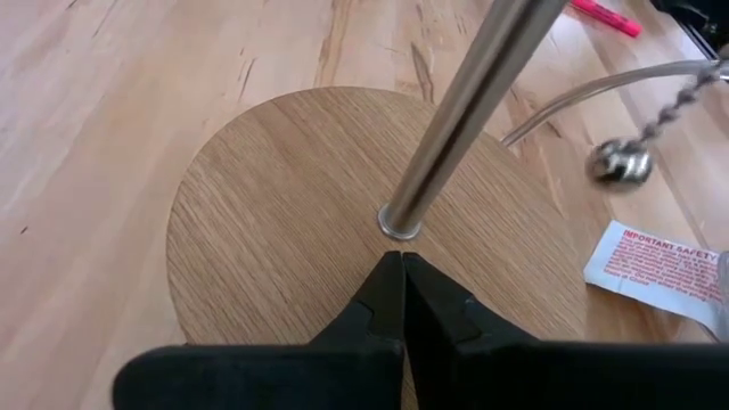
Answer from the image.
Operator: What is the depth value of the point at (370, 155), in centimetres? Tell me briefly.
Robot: The distance from the camera to the point at (370, 155) is 13.2 centimetres.
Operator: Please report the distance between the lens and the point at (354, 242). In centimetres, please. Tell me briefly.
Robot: The range from the camera to the point at (354, 242) is 11.4 centimetres.
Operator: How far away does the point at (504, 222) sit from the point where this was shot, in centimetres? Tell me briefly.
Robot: Measured from the camera, the point at (504, 222) is 13.0 centimetres away.
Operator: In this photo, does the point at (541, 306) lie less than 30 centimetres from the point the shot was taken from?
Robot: Yes.
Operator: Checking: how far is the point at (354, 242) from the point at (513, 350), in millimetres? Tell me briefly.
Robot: From the point at (354, 242) to the point at (513, 350) it is 74 millimetres.
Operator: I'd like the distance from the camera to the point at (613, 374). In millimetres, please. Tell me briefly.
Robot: Relative to the camera, the point at (613, 374) sits at a depth of 36 millimetres.
